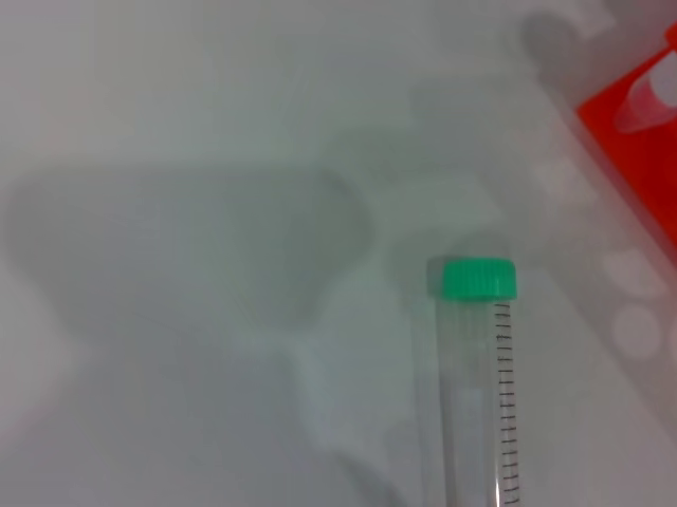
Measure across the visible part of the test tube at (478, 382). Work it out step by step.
Real size ≈ 2.3 cm
Endpoints: (440, 383), (514, 382)
Size in pixels = √((514 − 440)² + (383 − 382)²) = 74 px
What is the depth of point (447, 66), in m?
0.21
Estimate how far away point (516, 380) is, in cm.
19.5
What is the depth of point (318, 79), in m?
0.20
